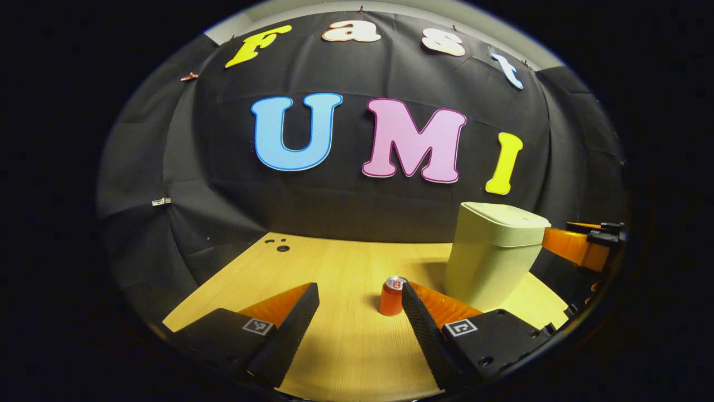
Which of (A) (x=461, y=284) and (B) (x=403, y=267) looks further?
(B) (x=403, y=267)

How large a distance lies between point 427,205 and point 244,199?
0.734 metres

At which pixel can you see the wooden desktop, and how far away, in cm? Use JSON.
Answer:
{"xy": [340, 335], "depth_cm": 27.9}

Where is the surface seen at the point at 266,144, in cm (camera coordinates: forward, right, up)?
(54.9, -32.1, 24.5)

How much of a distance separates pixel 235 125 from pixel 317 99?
34.7 centimetres

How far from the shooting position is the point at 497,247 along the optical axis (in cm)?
23.1

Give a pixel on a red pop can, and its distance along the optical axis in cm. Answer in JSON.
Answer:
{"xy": [392, 297], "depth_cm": 31.7}

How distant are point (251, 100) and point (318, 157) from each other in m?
0.402

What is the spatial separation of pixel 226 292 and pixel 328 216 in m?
0.474

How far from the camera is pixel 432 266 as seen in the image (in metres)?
0.558

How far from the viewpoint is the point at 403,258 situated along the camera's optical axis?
621mm

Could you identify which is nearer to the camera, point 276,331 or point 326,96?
point 276,331

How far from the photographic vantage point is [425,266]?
1.838ft

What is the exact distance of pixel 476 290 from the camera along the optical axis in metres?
0.269

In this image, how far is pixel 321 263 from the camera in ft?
1.865

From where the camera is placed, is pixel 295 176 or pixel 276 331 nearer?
pixel 276 331

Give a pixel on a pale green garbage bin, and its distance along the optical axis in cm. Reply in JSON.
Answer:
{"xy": [491, 258], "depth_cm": 24.3}

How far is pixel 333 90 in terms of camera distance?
488 mm

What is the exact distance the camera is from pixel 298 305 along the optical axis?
0.335 ft

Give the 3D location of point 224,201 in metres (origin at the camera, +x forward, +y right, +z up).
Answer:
(0.639, -0.589, 0.017)
